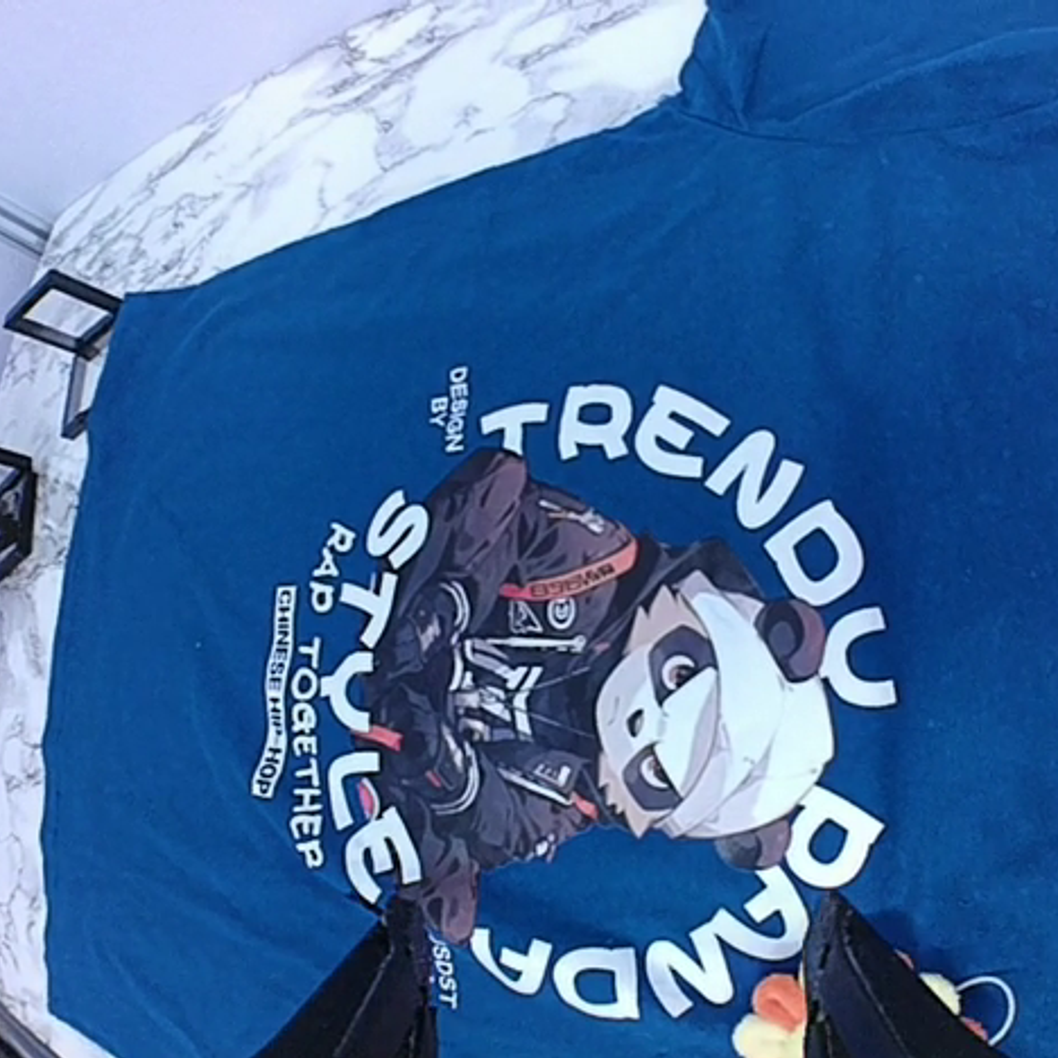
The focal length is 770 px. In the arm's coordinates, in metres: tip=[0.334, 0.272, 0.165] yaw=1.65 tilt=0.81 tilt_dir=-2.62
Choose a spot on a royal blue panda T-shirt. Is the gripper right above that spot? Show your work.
Royal blue panda T-shirt: at (767, 498)
Going straight down, the gripper lands at: (802, 832)
Error right in the image ≈ -0.005 m
Error up in the image ≈ 0.102 m
Image right, in the arm's axes = (cos(yaw), sin(yaw)) = (cos(1.65), sin(1.65)) = (-0.079, 0.997)
Image up, in the arm's axes = (-sin(yaw), cos(yaw)) = (-0.997, -0.079)
Move = error right × image right + error up × image up = -0.005 × (-0.079, 0.997) + 0.102 × (-0.997, -0.079) = (-0.101, -0.013) m
Goal = tip + move = (0.334, 0.272) + (-0.101, -0.013) = (0.233, 0.259) m
Length of the move = √((-0.101)² + (-0.013)²) = 0.102 m
Lined up (within 0.02 m)? 0.102 ≥ 0.02, so no
